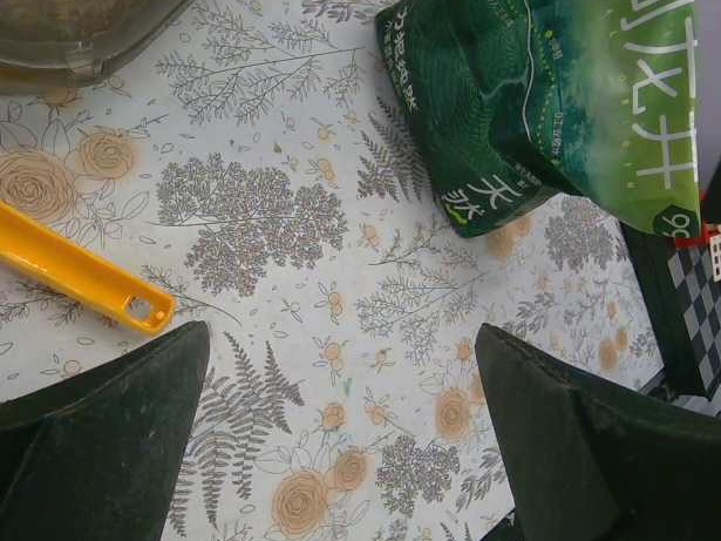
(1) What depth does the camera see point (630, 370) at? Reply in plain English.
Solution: About 56 cm from the camera.
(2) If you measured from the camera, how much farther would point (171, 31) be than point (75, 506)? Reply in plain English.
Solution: 20 cm.
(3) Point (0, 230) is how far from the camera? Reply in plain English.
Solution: Its depth is about 20 cm.
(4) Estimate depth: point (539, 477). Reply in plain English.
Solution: Estimated at 10 cm.
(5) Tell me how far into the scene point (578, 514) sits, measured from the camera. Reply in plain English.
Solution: Somewhere near 9 cm.
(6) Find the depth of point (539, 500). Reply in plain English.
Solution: About 10 cm.
